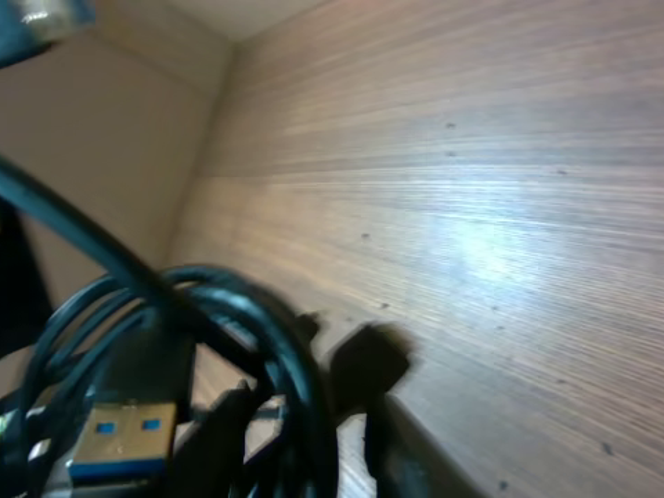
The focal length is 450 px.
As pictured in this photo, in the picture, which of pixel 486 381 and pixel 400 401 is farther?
pixel 400 401

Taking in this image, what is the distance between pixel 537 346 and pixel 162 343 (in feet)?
0.903

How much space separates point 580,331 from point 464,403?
9.8 centimetres

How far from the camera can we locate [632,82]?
30.2cm

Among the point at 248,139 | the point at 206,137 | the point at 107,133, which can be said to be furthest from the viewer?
the point at 206,137

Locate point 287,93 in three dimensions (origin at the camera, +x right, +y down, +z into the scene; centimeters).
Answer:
(-6.8, -23.3, 66.8)

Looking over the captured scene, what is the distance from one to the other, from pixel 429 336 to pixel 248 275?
318mm

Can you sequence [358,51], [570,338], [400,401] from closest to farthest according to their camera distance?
[570,338] < [400,401] < [358,51]

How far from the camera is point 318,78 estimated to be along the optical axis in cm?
60.8

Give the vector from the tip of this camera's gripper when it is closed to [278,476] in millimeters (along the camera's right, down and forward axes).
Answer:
(-7, 16, 4)

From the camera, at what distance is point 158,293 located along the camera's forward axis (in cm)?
9.8

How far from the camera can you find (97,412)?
7.7cm

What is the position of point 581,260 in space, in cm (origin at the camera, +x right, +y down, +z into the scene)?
(16.3, 0.8, 29.9)

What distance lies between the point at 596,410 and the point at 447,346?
0.110 metres

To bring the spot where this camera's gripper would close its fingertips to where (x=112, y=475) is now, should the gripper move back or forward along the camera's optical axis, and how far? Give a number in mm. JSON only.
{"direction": "back", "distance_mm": 27}

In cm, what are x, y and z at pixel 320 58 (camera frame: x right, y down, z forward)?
(-1.7, -26.5, 62.2)

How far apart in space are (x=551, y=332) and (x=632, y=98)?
162 mm

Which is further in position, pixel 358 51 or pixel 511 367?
pixel 358 51

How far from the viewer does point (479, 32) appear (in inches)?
16.30

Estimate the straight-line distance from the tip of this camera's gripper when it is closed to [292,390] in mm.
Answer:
6

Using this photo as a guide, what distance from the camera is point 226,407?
0.081 m

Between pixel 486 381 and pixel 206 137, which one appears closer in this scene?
pixel 486 381

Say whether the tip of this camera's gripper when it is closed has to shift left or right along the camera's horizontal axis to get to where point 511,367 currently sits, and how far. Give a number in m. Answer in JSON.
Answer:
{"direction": "right", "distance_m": 0.128}

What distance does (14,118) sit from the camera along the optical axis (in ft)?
2.347

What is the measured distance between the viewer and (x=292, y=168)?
1.981ft

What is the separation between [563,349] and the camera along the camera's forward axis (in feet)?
0.962

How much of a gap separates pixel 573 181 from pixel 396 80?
238mm
